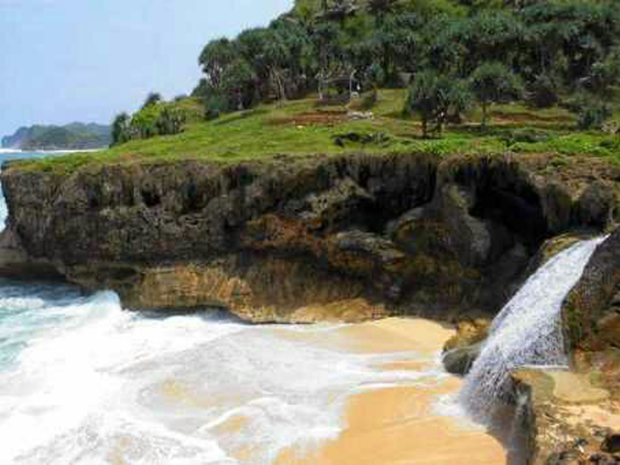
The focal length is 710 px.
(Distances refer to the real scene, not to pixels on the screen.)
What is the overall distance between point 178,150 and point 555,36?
36.4 meters

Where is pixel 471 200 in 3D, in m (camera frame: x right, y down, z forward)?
(6.61, -1.32, 29.23)

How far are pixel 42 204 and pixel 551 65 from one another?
46079 mm

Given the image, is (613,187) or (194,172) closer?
(613,187)

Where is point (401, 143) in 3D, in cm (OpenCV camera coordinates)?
(472, -456, 3672)

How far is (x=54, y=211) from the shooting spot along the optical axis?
3957 cm

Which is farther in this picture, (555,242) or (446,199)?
(446,199)

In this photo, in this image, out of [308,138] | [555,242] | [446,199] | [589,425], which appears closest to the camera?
[589,425]

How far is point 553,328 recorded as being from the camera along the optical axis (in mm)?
19749

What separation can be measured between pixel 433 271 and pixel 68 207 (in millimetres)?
20325

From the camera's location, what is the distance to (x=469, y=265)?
2942 centimetres

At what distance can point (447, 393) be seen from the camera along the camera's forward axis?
21671 millimetres

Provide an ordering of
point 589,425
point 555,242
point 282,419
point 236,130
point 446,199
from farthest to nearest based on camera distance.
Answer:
point 236,130 → point 446,199 → point 555,242 → point 282,419 → point 589,425

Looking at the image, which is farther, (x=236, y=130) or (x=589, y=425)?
(x=236, y=130)

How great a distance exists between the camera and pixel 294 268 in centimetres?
3369

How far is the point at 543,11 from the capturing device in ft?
224

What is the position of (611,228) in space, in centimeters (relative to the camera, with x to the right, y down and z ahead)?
(1036, -14, 2448)

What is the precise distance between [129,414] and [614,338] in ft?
46.9

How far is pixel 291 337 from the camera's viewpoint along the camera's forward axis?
29531 mm

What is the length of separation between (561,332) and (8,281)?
119 ft

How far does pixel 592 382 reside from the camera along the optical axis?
57.5 ft

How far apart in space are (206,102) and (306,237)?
158ft

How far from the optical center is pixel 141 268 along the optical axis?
3656cm
